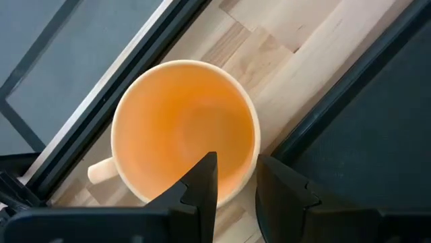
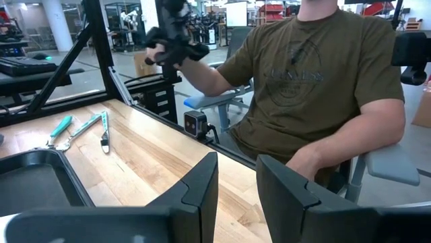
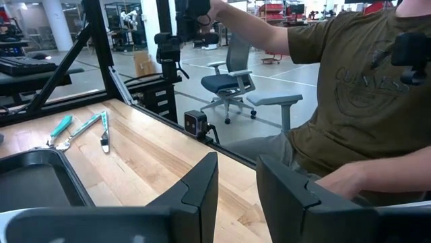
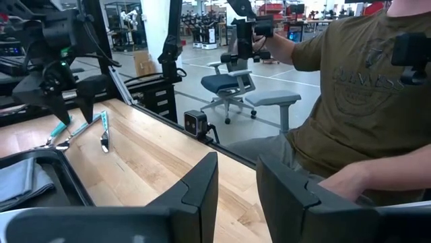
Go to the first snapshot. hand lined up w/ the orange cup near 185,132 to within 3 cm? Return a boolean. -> False
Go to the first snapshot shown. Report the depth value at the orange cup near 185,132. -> 19.1 cm.
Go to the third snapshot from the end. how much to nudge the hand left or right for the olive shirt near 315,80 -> 21.0 cm right.
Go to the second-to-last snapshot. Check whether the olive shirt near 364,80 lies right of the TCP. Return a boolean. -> True
